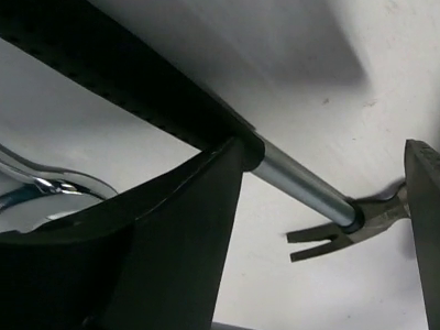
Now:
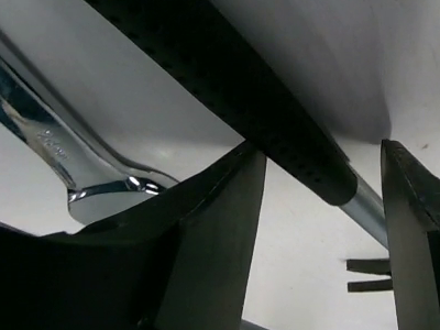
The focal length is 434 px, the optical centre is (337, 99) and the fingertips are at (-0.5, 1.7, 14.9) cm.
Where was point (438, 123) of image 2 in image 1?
[330, 75]
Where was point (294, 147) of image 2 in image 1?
[196, 123]
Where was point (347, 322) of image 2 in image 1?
[307, 300]
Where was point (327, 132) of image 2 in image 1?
[225, 104]
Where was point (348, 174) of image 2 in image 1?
[254, 140]
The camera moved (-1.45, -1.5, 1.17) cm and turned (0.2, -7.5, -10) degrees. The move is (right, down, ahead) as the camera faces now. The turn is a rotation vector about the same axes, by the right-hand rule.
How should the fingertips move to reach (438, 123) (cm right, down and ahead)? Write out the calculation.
Match in image 1: (330, 75)
Lens distortion: small
Without the rotation = (330, 75) rotated by (-0.2, 7.5, 10) degrees = (391, 80)
Disparity in x = 391 - 438 = -47 px
Pixels from centre = 391 - 337 = 54 px
Depth = (focal length × move right - pixels from centre × move ahead) / disparity = (434 × (-1.45) - 54 × 1.17) / (-47) = (-629.3 - 63.18) / (-47) = -692.48 / (-47) = 14.7 cm
Right of the camera = (x - centre x) × depth / focal length = (438 - 337) × 14.7 / 434 = 3.4 cm
Down from the camera = (y - centre y) × depth / focal length = (123 - 99) × 14.7 / 434 = 0.8 cm
From the fingertips = (right, down, depth) - fingertips = (3.4, 0.8, 14.7) - (-0.5, 1.7, 14.9) = (3.9, -0.9, -0.2) cm
Would closing now pinch that exact spot? maybe
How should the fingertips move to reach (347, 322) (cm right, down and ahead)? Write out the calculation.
Match in image 1: (307, 300)
Lens distortion: small
Without the rotation = (307, 300) rotated by (-0.2, 7.5, 10) degrees = (329, 297)
Disparity in y = 297 - 322 = -25 px
Pixels from centre = 297 - 99 = 198 px
Depth = (focal length × move down - pixels from centre × move ahead) / disparity = (434 × (-1.5) - 198 × 1.17) / (-25) = (-651 - 231.66) / (-25) = -882.66 / (-25) = 35.3 cm
Right of the camera ≈ 0.8 cm
Down from the camera ≈ 18.3 cm
From the fingertips = (right, down, depth) - fingertips = (0.8, 18.3, 35.3) - (-0.5, 1.7, 14.9) = (1.3, 16.6, 20.4) cm
Would closing now pinch that exact spot? no
